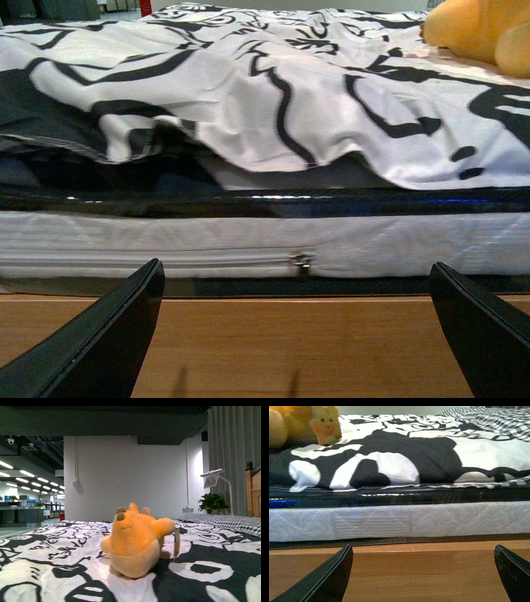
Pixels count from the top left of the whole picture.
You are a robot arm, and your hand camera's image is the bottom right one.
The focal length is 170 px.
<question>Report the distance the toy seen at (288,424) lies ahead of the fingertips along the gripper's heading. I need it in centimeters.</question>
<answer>25.2</answer>
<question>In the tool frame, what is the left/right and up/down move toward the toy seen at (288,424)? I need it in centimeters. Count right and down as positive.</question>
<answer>-21.3, -5.3</answer>
